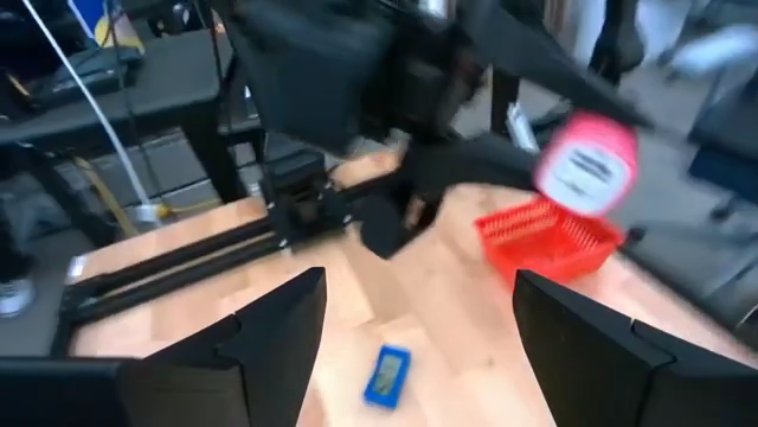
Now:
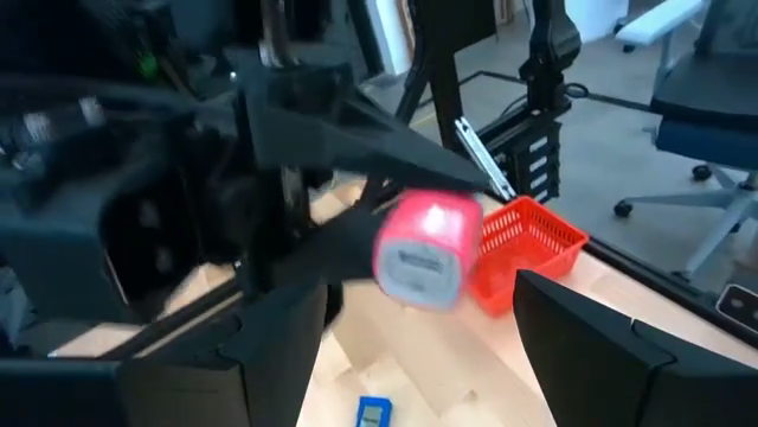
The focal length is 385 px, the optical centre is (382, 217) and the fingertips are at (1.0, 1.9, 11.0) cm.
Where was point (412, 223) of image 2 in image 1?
[589, 134]
